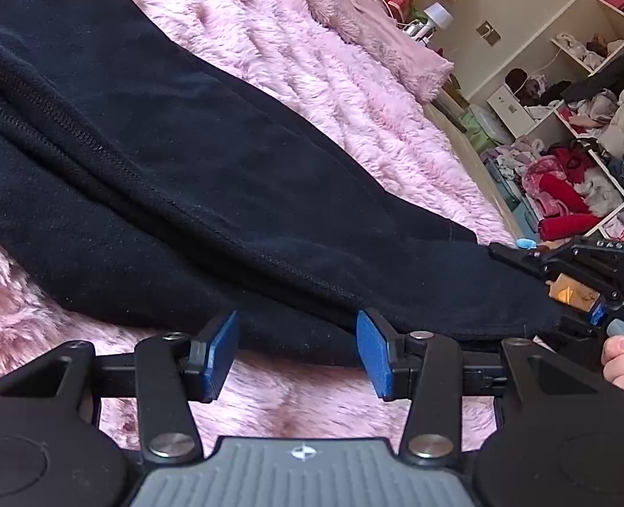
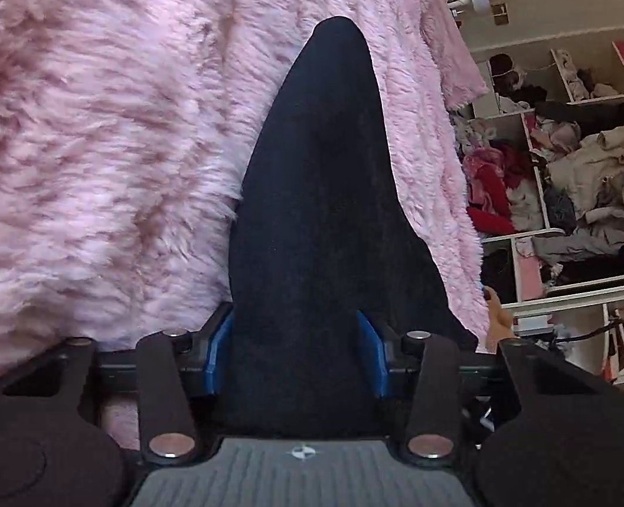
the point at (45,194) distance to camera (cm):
7.7
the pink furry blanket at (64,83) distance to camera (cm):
8.0
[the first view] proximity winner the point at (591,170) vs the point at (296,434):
point at (296,434)
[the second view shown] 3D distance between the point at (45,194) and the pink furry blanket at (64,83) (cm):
2.5
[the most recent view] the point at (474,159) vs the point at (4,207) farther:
point at (474,159)
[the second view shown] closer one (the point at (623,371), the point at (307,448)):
point at (307,448)
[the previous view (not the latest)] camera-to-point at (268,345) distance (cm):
19.3
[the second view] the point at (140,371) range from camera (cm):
8.1
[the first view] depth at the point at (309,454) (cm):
6.3
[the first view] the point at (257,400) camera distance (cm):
18.3
